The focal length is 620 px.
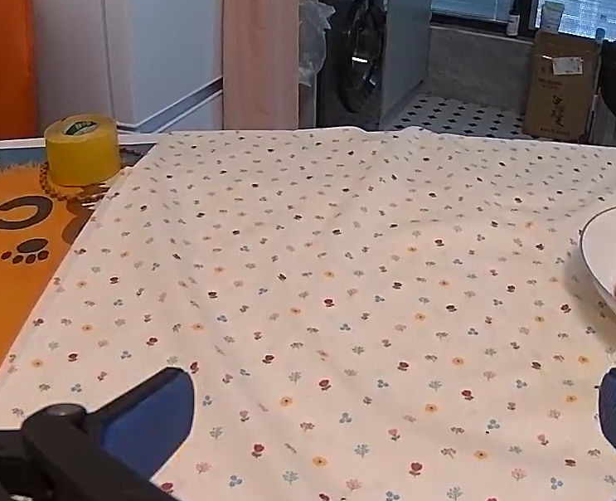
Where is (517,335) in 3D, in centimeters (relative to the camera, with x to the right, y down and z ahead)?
(14.8, 6.1, 41.9)

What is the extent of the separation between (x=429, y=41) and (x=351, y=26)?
1.128 m

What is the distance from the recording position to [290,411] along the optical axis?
365 mm

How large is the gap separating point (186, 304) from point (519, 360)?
0.234m

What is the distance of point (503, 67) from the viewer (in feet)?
9.175

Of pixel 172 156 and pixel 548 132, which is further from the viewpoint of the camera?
pixel 548 132

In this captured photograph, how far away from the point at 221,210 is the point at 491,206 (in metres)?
0.253

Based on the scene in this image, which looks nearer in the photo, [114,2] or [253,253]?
[253,253]

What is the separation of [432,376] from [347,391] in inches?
2.28

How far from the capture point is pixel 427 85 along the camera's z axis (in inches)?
118.96

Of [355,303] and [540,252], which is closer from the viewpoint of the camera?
[355,303]

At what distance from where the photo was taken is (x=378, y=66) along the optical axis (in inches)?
89.77

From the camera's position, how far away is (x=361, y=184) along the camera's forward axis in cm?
59.5

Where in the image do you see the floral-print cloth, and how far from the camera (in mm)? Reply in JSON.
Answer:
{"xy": [373, 269], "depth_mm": 486}

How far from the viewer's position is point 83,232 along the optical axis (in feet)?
1.690

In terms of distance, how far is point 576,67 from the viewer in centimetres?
240.9

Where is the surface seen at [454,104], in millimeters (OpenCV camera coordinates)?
(712, -716, 2921)

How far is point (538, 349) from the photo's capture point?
0.404 m
